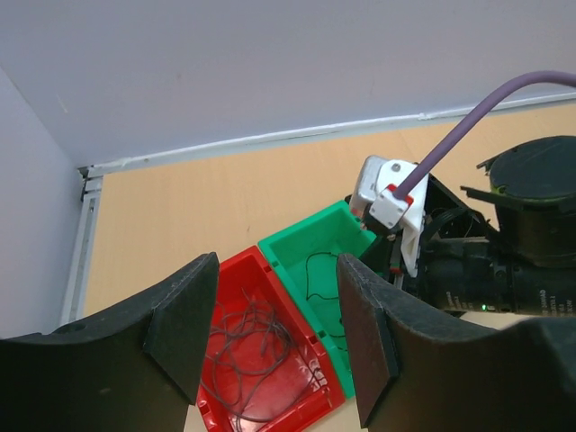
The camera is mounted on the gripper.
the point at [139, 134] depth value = 56.8 centimeters.
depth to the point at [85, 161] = 58.7 centimeters.
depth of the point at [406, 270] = 26.1 centimeters.
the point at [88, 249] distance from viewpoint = 49.7 centimeters.
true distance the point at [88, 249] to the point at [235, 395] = 29.7 centimeters.
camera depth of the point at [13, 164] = 41.9 centimeters.
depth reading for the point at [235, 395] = 37.5 centimeters.
